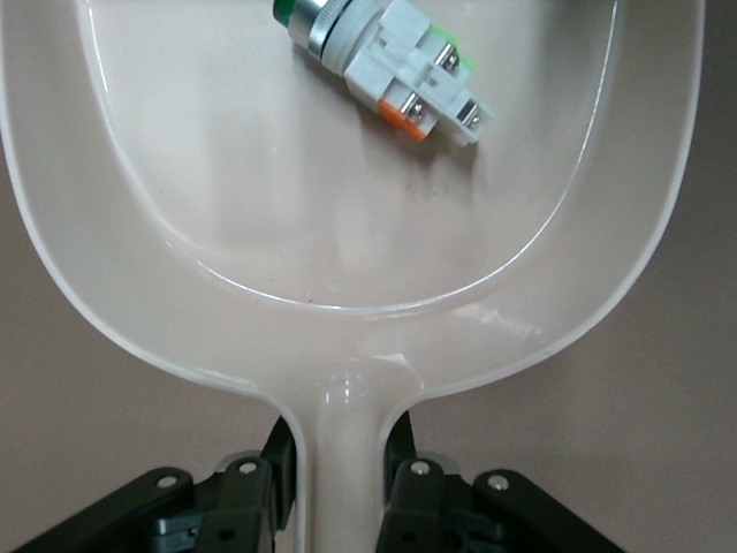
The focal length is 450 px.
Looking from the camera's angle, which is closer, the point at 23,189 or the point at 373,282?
the point at 23,189

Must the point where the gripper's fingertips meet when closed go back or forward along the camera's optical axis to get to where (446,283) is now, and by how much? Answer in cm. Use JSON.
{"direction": "forward", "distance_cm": 4.1}

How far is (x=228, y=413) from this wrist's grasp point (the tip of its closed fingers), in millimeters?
73

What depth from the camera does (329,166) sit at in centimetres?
20.2

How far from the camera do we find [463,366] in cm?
16.1

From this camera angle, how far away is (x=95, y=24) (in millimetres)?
188

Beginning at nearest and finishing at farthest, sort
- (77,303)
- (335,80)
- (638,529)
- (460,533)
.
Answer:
(460,533), (77,303), (335,80), (638,529)

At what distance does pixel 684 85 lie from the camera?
160 mm

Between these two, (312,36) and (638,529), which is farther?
(638,529)

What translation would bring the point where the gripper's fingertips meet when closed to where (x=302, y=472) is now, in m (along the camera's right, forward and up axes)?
(-0.011, -0.029, 0.004)

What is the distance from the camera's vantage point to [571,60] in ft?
0.627

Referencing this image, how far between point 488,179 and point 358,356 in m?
0.098

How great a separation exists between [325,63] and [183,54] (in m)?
0.067

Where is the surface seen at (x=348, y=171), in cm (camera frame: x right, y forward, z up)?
(-1.1, 20.2, 5.0)

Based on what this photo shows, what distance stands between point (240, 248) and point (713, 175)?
0.207 m

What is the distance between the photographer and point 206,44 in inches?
7.60

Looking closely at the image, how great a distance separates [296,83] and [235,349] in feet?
0.388

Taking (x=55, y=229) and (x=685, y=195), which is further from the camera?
(x=685, y=195)

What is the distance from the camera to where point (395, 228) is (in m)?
0.204

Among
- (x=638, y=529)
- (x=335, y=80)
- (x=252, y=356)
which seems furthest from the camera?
(x=638, y=529)

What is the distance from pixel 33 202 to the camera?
148mm

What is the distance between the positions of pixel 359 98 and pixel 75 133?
115 millimetres

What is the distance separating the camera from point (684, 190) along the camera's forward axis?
0.612 feet

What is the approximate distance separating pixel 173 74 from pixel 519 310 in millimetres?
180

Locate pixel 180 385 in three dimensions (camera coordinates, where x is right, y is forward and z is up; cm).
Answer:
(-8.9, 20.7, -4.8)

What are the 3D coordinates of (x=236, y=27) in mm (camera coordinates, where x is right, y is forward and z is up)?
(-59, 192, 110)

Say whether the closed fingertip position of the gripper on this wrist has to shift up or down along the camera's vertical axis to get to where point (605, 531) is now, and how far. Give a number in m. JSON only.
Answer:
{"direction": "down", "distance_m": 0.062}
